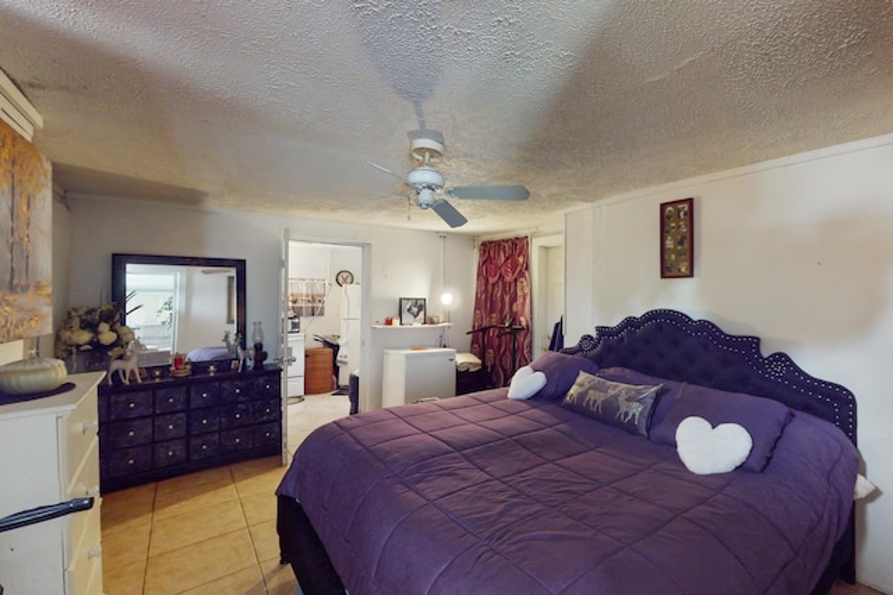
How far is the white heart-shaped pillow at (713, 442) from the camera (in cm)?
186.7
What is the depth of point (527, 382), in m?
2.99
